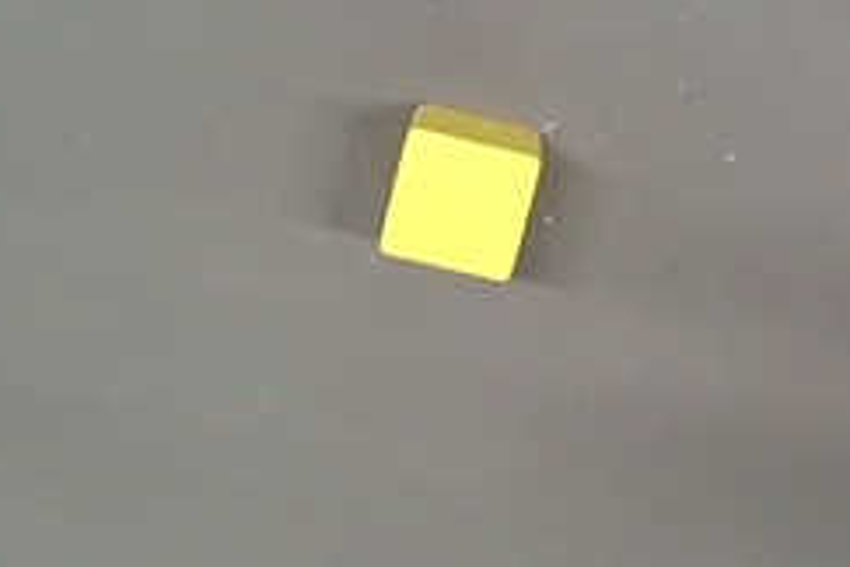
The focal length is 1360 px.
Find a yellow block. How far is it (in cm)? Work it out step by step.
Pixel: (463, 194)
Endpoints: (396, 176), (528, 209)
Span in the image = √((528 − 396)² + (209 − 176)²) = 136 px
True span ≈ 4.9 cm
Distance from the camera = focal length × true span / span in the image = 1360 × 4.9 / 136 = 49.0 cm
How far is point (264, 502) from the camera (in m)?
0.564
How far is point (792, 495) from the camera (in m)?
0.577
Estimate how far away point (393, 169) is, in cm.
53.8
